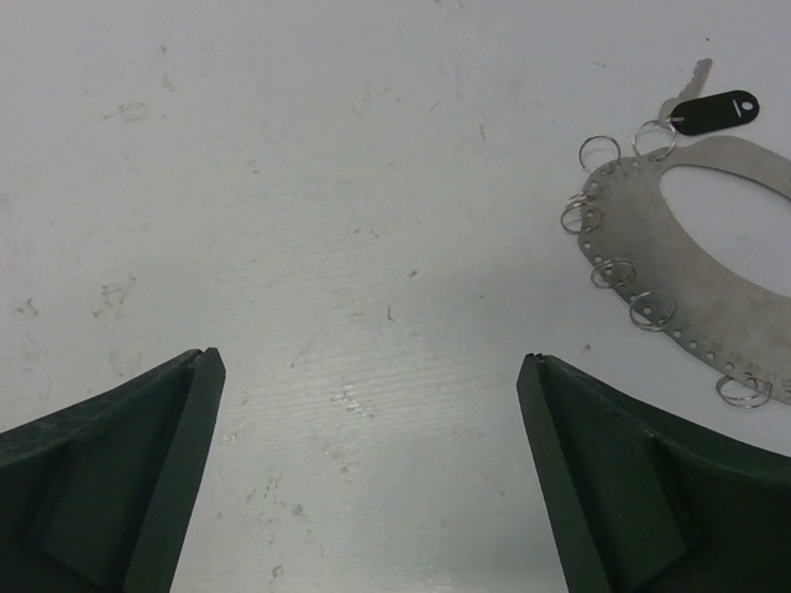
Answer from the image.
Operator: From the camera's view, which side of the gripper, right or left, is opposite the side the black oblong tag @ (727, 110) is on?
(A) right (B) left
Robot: (B)
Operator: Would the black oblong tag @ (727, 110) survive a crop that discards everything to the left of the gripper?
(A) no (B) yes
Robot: (B)
